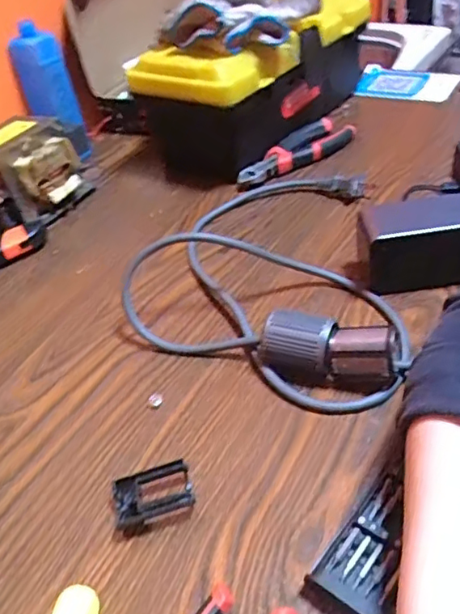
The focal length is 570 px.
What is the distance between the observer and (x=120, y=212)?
1.922 ft

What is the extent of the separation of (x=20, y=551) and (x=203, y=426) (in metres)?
0.123

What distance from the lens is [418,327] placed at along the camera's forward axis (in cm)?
39.8

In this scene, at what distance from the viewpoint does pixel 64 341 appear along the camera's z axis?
1.470 ft

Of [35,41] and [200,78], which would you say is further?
[35,41]

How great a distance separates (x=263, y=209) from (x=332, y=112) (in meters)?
0.227

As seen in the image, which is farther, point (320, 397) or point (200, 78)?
point (200, 78)

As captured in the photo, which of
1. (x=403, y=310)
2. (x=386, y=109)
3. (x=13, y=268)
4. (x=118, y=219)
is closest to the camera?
(x=403, y=310)

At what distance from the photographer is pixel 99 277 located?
0.508m

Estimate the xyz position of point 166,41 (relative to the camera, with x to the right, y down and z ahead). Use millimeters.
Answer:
(-63, -267, 575)

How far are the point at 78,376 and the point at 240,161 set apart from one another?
0.400 meters

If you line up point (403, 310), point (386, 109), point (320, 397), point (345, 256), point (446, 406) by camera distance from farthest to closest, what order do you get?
point (386, 109)
point (345, 256)
point (403, 310)
point (320, 397)
point (446, 406)

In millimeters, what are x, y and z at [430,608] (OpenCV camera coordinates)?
(77, 116, 213)

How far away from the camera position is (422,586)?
0.725ft

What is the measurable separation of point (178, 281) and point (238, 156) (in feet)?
0.934

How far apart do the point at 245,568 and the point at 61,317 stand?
26.3 cm

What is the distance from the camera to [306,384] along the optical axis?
1.240 feet

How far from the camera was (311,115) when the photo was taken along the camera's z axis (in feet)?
2.277

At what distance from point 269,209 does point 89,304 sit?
191 millimetres

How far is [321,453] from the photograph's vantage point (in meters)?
0.340

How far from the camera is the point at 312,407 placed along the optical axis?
0.362 m

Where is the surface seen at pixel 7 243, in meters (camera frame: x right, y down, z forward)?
(-0.204, -0.058, 0.537)
